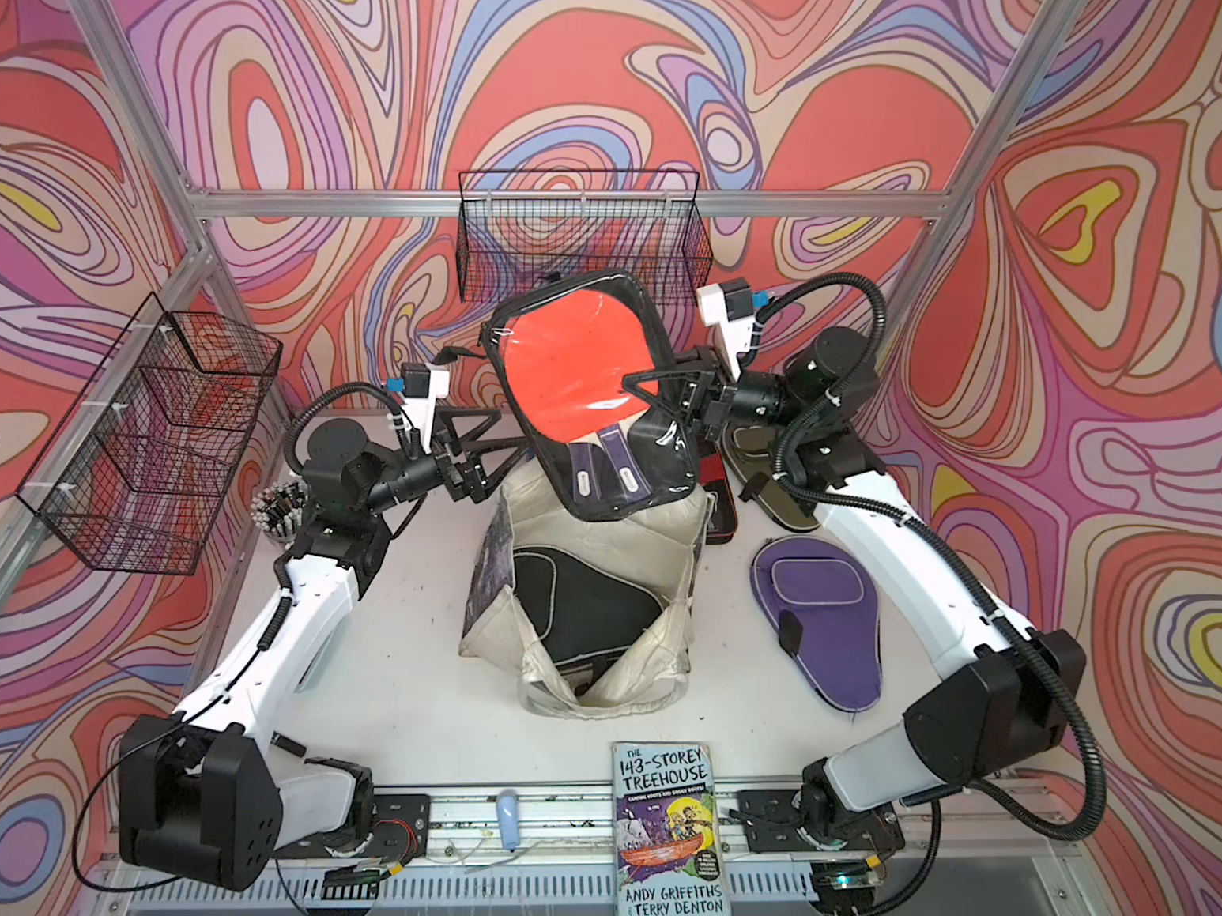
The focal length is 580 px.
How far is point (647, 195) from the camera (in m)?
0.901
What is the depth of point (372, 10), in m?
0.744
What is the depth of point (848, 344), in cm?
52.3
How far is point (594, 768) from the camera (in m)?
0.795
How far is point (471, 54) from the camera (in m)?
0.787
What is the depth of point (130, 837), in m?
0.411
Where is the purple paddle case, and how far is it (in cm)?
(820, 605), 91.8 cm
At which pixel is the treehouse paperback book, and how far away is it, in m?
(666, 860), 0.704 m
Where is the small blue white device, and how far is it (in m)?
(507, 801), 0.733 m
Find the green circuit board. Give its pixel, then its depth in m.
(345, 883), 0.721 m
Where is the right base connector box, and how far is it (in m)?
(841, 887), 0.715 m
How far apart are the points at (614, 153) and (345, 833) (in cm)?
97.2
